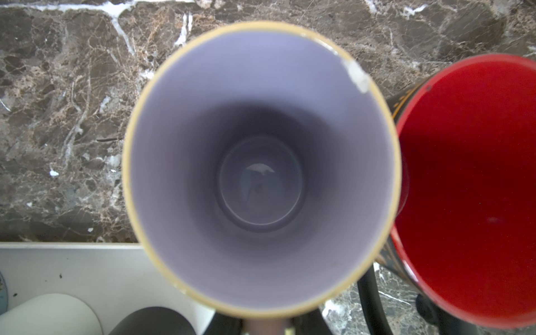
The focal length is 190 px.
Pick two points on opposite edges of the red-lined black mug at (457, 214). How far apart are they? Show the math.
True size: about 9.4 cm
Endpoints: (457, 62), (457, 316)
Apparent size = 316 - 62 = 254 px
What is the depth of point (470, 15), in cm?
20.5
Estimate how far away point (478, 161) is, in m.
0.120
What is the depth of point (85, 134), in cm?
16.9
